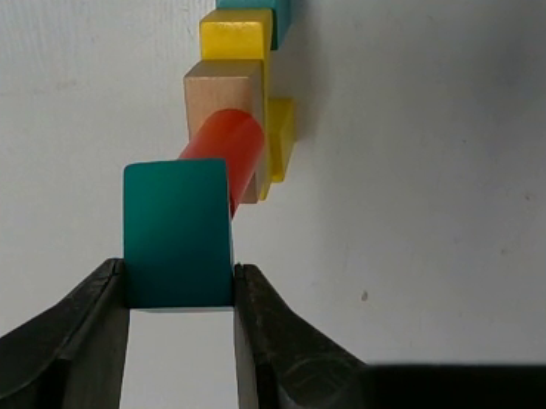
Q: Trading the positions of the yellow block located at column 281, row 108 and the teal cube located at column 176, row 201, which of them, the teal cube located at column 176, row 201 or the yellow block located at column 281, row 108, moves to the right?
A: the teal cube
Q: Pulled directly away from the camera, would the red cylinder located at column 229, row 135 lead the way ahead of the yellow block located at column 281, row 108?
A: no
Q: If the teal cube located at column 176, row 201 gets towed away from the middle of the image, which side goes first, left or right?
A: left
